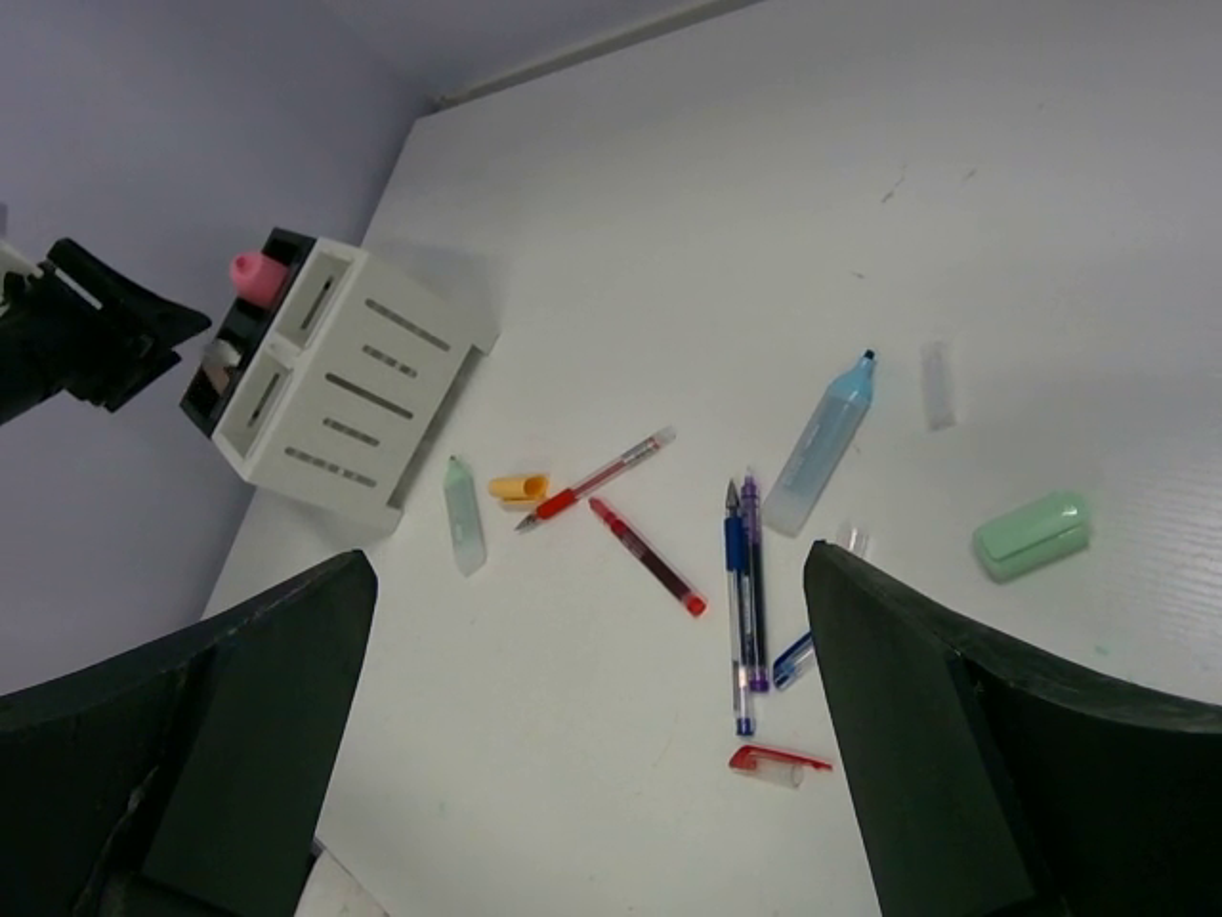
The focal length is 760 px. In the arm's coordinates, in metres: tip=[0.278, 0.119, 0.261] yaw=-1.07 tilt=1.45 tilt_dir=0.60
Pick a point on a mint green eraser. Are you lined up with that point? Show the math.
Mint green eraser: pixel (1045, 530)
Where the gripper would land, going straight down: (957, 741)
Offset right in the image ~ 0.058 m
Offset up in the image ~ 0.072 m
Image right, in the arm's axes = (cos(yaw), sin(yaw)) = (cos(-1.07), sin(-1.07)) = (0.480, -0.877)
Image up, in the arm's axes = (-sin(yaw), cos(yaw)) = (0.877, 0.480)
Move = offset right * image right + offset up * image up = 0.058 * (0.480, -0.877) + 0.072 * (0.877, 0.480) = (0.091, -0.016) m
Goal = tip + move = (0.278, 0.119) + (0.091, -0.016) = (0.369, 0.103) m
Distance to move = sqrt(0.091**2 + (-0.016)**2) = 0.092 m
Lined up (within 0.02 m)? 0.092 >= 0.02, so no
